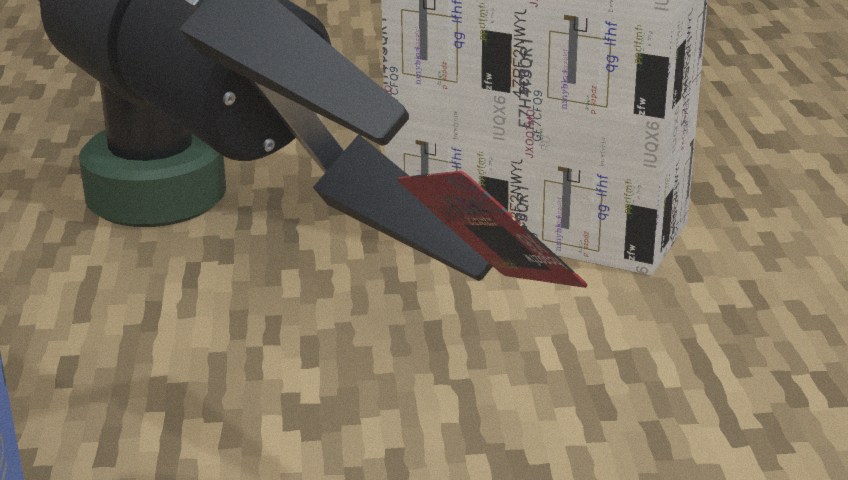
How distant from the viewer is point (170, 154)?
77.3 cm

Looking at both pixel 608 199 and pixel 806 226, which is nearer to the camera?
pixel 608 199

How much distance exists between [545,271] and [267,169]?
418 mm

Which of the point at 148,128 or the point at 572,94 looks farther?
the point at 148,128

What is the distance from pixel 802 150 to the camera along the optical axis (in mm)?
857

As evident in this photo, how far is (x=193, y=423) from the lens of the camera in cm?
60.8

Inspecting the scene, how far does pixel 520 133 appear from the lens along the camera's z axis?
716 millimetres

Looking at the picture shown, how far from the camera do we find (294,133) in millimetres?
532

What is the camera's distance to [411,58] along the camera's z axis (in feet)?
2.38

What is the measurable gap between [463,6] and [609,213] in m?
0.13

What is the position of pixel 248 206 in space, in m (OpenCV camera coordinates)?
(-0.101, -0.019, 0.796)

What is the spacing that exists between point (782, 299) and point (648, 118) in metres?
0.12

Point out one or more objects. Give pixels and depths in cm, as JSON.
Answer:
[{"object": "card", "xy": [489, 228], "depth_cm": 45.3}]

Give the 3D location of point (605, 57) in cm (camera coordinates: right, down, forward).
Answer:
(8.9, -9.0, 67.6)

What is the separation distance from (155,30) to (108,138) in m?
0.28

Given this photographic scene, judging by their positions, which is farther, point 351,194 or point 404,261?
point 404,261

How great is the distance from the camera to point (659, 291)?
706 millimetres

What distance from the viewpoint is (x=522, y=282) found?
71.5 centimetres
